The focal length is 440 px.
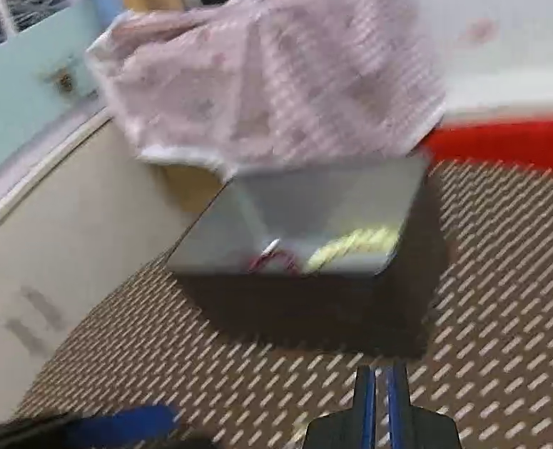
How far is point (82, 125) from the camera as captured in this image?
0.982m

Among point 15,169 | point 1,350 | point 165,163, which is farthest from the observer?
point 165,163

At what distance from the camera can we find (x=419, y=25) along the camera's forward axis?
1171 mm

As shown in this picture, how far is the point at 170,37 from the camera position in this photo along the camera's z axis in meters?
1.017

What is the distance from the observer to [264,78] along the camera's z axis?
2.500ft

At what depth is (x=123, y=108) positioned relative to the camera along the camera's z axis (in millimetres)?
955

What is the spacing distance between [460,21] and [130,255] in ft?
3.871

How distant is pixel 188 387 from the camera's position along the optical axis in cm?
26.9

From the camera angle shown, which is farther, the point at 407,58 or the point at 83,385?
the point at 407,58

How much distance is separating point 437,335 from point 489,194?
0.130 meters

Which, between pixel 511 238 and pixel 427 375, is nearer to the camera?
pixel 427 375

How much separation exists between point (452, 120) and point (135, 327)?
1.062 meters

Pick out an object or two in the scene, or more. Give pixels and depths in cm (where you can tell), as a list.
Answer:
- red stool [536, 143]: 101.1 cm
- yellow bead bracelet [349, 244]

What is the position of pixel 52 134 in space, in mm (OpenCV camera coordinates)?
(-540, -220, 938)

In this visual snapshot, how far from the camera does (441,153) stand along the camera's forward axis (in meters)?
1.148

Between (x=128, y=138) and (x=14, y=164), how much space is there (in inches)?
11.25

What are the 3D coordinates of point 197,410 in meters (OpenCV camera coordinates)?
(-0.052, 0.110, 0.251)

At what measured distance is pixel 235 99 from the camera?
2.625 ft
